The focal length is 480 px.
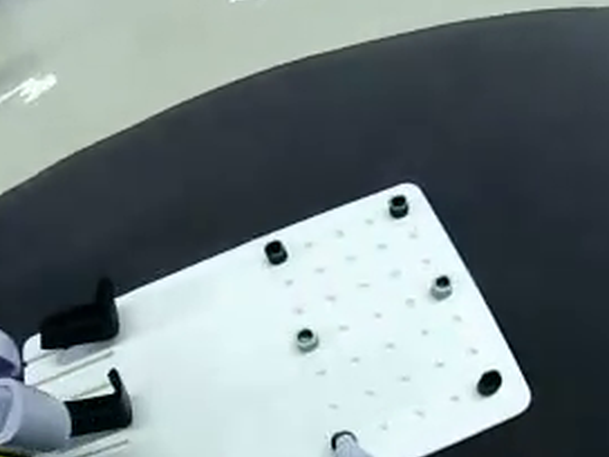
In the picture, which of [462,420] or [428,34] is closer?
[462,420]

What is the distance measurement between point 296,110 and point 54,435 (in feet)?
0.980

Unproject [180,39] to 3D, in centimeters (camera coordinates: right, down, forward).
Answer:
(-56.7, -89.0, 201.6)

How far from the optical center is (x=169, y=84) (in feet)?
5.932

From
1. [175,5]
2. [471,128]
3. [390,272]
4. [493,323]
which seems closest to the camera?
[493,323]

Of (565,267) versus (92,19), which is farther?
(92,19)

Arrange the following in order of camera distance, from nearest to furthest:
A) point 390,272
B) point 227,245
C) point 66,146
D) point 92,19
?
1. point 390,272
2. point 227,245
3. point 66,146
4. point 92,19

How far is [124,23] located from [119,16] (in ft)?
0.441

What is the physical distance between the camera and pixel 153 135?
398 millimetres

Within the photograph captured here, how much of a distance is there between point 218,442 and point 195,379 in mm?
40

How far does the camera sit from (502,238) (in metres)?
0.274

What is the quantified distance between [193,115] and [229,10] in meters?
1.951

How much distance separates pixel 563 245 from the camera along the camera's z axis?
0.264 meters

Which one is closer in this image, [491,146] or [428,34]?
[491,146]

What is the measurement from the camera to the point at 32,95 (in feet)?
6.922

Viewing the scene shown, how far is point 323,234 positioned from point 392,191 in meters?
0.053

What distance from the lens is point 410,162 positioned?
12.67 inches

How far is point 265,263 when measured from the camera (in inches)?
11.42

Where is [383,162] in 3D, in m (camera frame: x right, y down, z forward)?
(0.054, -0.047, 0.326)

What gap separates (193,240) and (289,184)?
7.6 cm

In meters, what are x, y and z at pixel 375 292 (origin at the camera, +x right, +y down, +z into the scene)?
(0.040, 0.036, 0.264)

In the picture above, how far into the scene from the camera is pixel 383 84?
1.237 feet

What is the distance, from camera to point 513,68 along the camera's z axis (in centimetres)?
36.9
